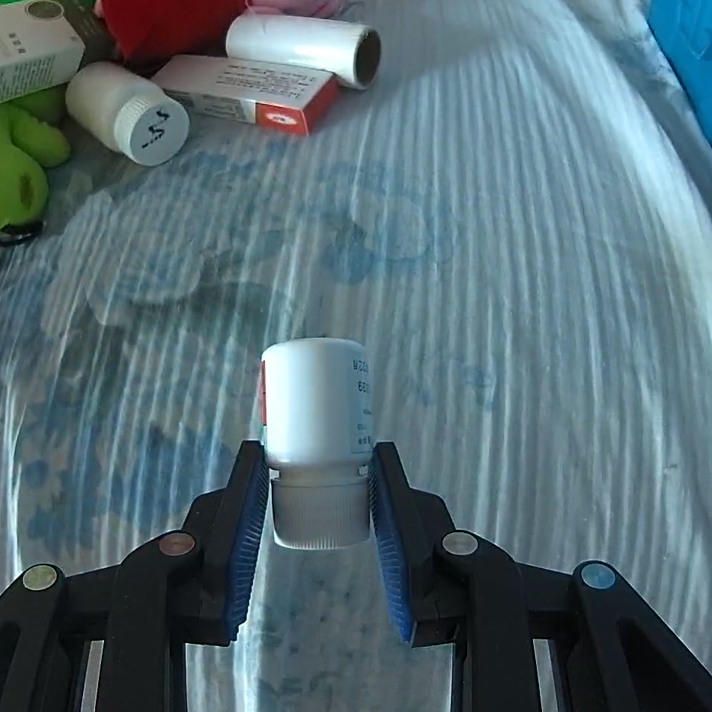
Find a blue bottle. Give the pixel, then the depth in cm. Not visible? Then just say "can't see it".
can't see it

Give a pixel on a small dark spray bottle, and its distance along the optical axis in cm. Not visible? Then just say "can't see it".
can't see it

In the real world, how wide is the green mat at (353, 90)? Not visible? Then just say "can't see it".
can't see it

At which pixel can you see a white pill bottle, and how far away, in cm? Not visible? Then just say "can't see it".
(317, 404), 11.0 cm

